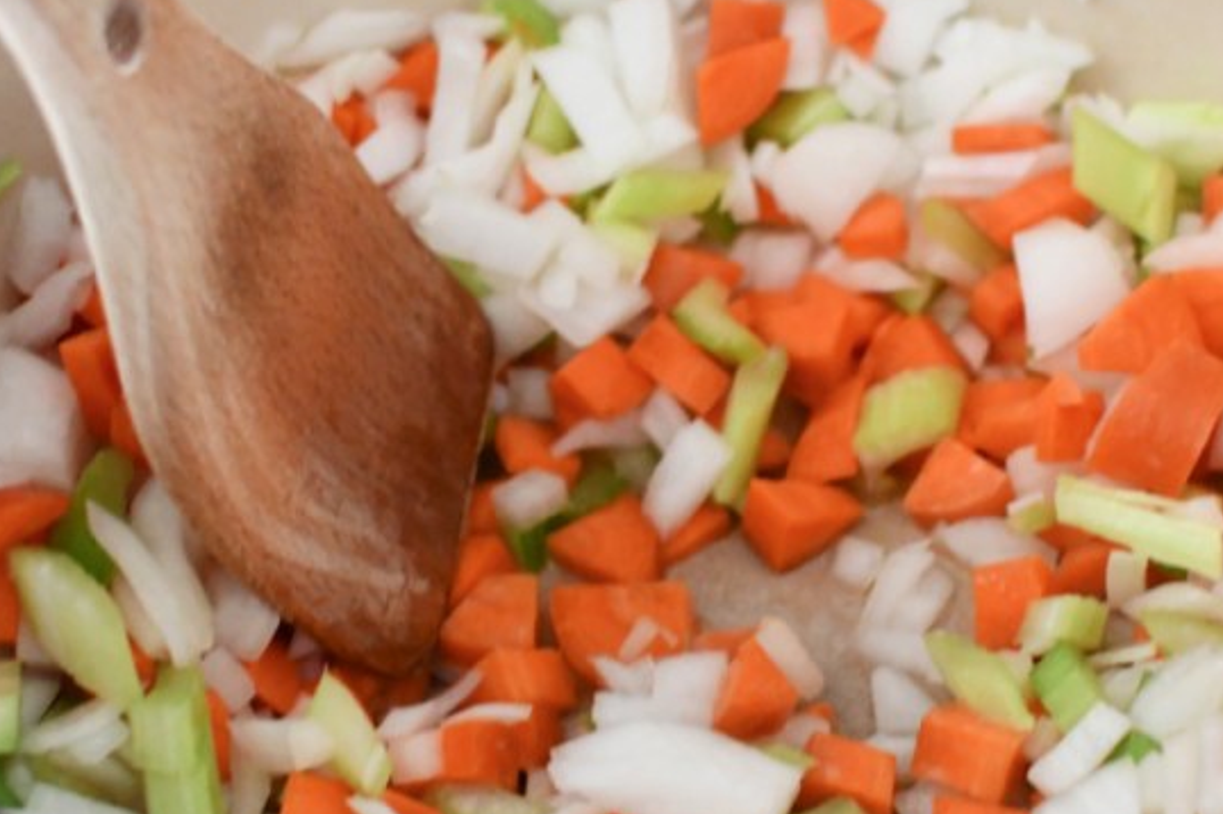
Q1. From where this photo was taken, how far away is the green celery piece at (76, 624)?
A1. Roughly 50.3 cm.

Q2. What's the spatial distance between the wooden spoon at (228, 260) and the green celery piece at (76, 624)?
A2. Roughly 5.9 cm.

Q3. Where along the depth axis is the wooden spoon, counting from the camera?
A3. Roughly 48.7 cm.

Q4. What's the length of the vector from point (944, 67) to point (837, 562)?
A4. Roughly 8.7 cm.

